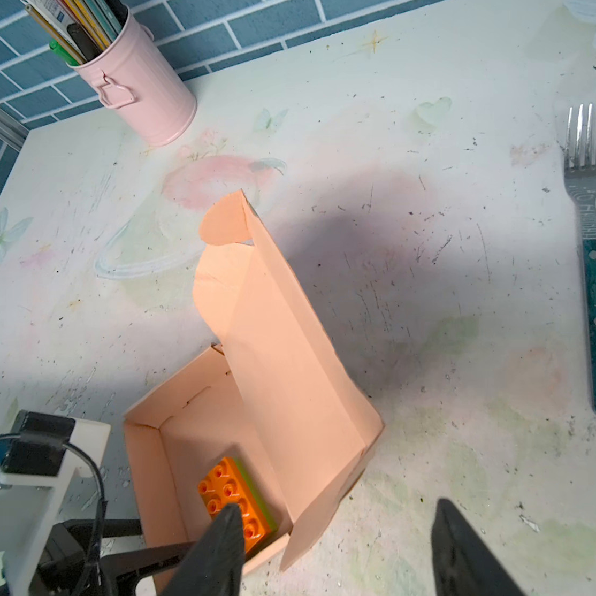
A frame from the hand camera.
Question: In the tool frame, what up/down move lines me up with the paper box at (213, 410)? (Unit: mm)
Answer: Down: 137mm

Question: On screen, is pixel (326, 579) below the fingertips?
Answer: Yes

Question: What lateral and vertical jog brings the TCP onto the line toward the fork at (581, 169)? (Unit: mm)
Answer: Right: 204mm, up: 53mm

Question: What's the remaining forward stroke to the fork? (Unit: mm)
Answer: 245mm

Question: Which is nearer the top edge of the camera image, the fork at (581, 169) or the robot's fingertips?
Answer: The fork at (581, 169)

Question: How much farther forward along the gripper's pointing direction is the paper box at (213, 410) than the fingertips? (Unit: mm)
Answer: 199mm

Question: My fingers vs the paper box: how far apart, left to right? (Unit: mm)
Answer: Left: 105mm

